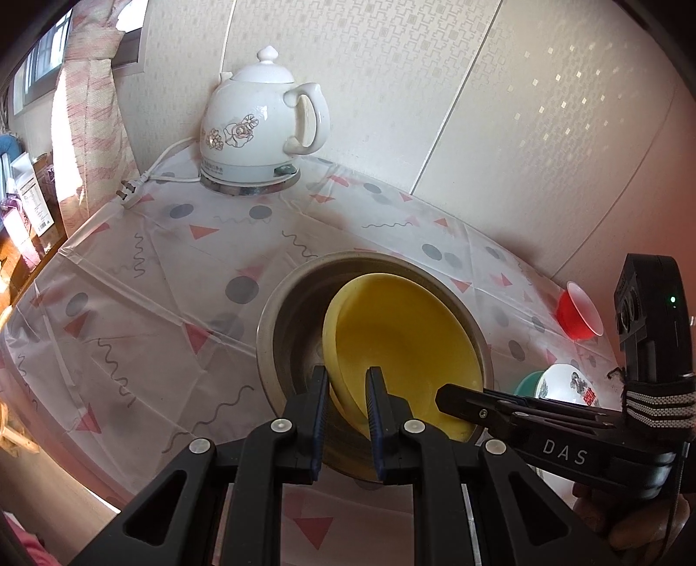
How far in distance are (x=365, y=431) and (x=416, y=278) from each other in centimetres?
13.6

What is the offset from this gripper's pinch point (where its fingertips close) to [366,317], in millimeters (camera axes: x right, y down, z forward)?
(13, -26, 47)

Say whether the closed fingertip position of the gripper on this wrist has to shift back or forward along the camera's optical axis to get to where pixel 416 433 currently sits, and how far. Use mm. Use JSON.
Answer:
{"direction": "back", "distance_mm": 56}

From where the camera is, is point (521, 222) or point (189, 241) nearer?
point (189, 241)

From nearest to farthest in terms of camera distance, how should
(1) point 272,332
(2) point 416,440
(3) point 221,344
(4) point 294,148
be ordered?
(2) point 416,440, (1) point 272,332, (3) point 221,344, (4) point 294,148

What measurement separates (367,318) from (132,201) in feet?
1.082

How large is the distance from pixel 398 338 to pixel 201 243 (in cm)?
21.7

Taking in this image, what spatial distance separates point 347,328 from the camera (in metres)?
0.171

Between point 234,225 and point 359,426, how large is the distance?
25.3 cm

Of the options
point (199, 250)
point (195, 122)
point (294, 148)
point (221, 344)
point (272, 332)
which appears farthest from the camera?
point (195, 122)

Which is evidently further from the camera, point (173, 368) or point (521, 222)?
point (521, 222)

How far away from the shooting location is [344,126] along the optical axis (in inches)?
14.43

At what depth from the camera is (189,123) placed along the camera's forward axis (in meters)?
0.374

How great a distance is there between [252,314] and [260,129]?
0.695ft

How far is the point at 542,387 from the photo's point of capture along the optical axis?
202 mm

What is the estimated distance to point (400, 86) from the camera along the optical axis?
0.975ft

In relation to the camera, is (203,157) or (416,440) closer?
(416,440)

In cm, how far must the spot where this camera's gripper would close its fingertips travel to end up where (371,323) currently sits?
5.7

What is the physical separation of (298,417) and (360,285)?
0.091m

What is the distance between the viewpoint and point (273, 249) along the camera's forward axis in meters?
0.267

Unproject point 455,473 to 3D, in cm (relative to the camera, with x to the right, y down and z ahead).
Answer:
(2.9, 4.5, 5.7)

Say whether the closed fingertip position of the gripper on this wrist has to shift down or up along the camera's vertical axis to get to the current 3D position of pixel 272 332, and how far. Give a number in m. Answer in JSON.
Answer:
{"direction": "up", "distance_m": 0.019}

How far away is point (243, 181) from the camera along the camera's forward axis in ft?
0.978

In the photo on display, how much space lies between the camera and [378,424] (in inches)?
3.20

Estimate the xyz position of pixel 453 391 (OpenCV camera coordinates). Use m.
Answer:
(0.066, 0.053, 0.149)

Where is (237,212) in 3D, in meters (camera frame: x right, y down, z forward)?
(-0.130, -0.110, 0.287)

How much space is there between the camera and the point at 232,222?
10.85 inches
